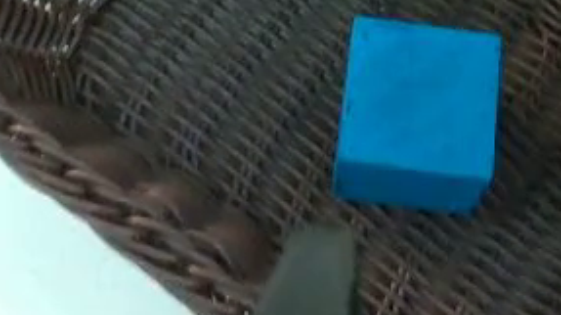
Input: How far away does the blue cube @ (x=419, y=126) sit from the point where this was shot in cm? A rough figure will do.
Output: 38
Input: I need the width of the blue cube @ (x=419, y=126). I need it in cm. A rough figure will do.
Output: 5
